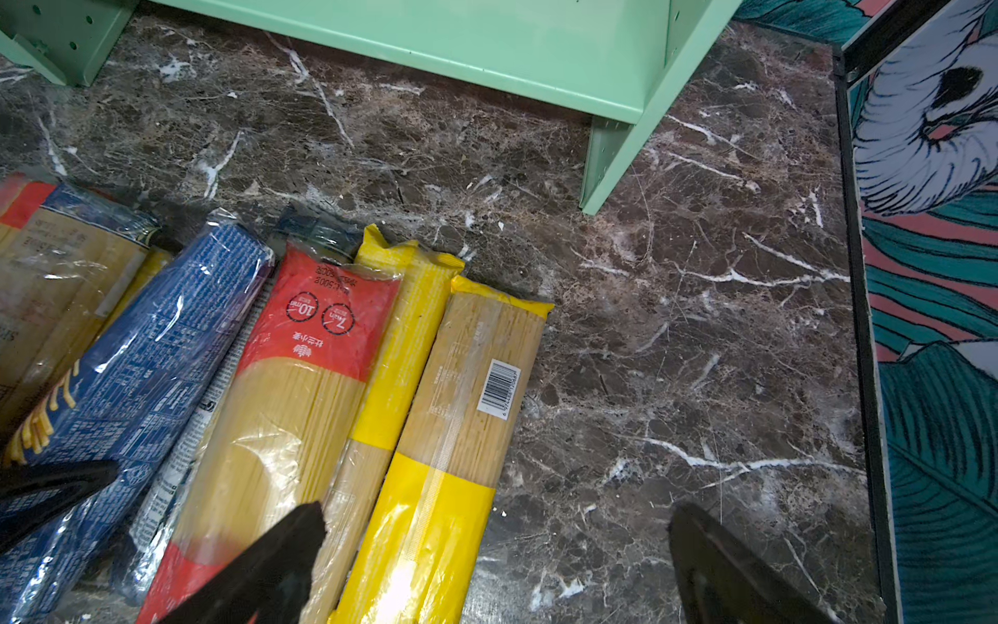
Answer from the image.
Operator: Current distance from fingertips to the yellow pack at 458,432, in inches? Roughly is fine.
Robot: About 7 in.
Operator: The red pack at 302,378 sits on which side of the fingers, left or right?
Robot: Left.
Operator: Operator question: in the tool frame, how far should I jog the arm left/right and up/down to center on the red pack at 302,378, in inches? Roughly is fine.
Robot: Left 5 in, down 2 in.
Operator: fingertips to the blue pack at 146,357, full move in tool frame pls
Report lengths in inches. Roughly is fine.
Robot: Left 8 in, down 1 in, forward 5 in.
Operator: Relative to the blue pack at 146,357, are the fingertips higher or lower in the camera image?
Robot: Lower.
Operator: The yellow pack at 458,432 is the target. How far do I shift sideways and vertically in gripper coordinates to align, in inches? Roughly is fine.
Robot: Left 1 in, down 4 in.
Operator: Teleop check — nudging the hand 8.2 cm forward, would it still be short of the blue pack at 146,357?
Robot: Yes.
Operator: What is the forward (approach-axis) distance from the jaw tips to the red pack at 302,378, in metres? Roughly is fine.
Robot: About 0.13 m.
